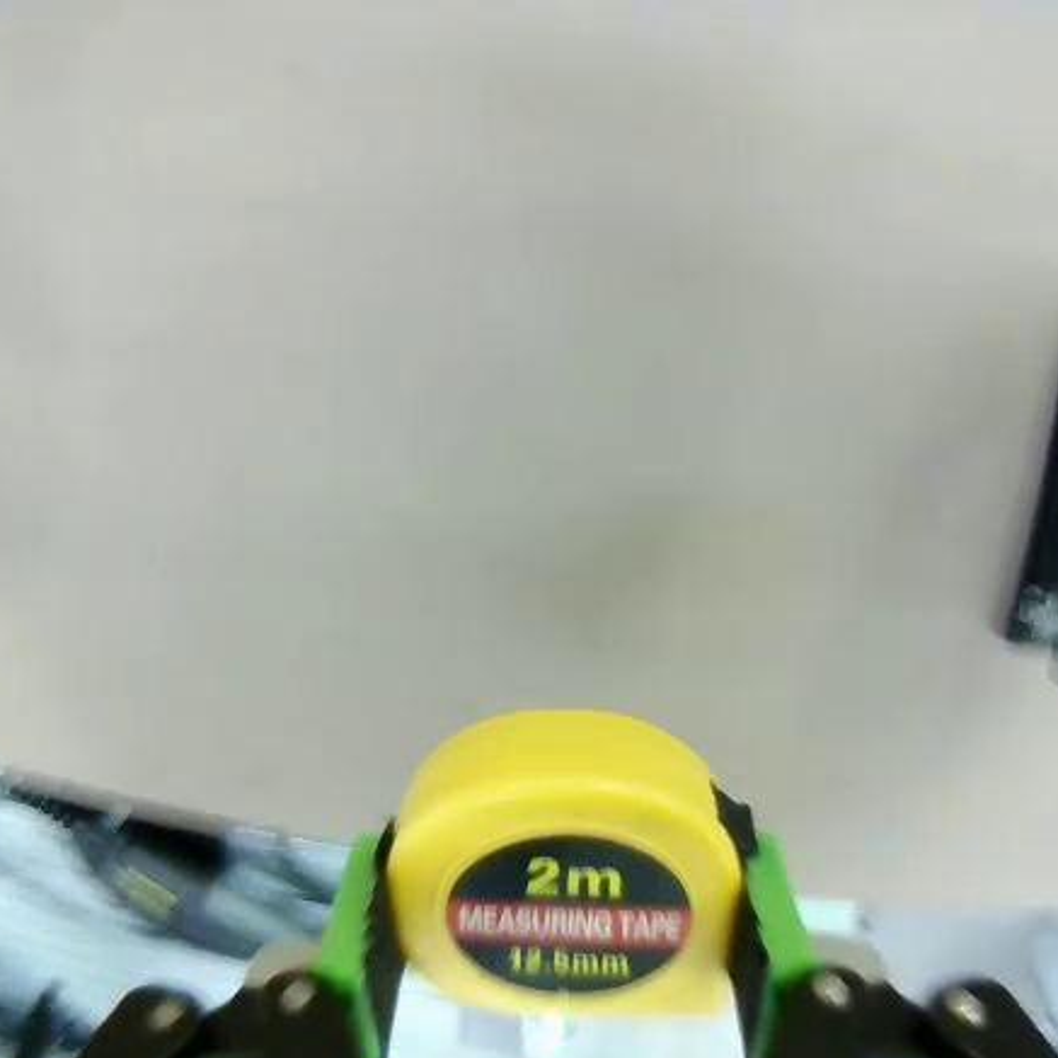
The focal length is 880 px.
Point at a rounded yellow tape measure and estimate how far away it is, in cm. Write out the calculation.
Pixel: (562, 860)
Edges: (388, 860), (737, 860)
Apparent size = 737 - 388 = 349 px
Physical size ≈ 5.0 cm
Distance = focal length × physical size / apparent size = 880 × 5.0 / 349 = 12.6 cm
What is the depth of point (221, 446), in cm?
24.2
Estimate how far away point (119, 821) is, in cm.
49.2
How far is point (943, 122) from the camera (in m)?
0.190
